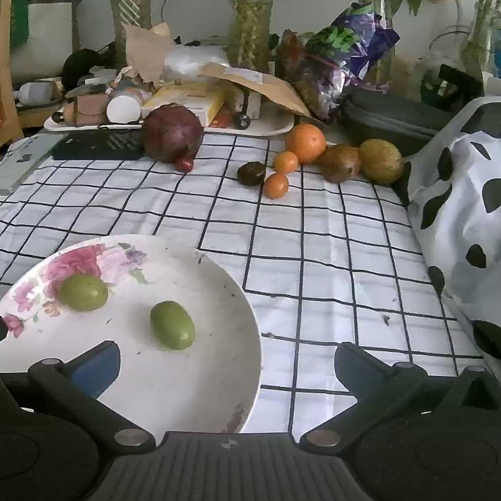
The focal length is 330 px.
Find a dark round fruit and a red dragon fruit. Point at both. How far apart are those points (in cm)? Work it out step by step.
Dark round fruit: at (251, 174), depth ≈ 35.5 cm
Red dragon fruit: at (172, 139), depth ≈ 35.9 cm
Difference in the image plane ≈ 10.2 cm
Depth difference = 35.9 - 35.5 = 0.4 cm
Total distance = √(difference in the image plane² + depth difference²) = √(10.2² + 0.4²) = 10.2 cm
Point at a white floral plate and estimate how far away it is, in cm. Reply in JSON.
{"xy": [189, 380], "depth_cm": 20.7}
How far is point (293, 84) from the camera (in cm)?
47.0
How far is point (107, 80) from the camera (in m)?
0.554
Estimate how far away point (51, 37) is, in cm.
73.1
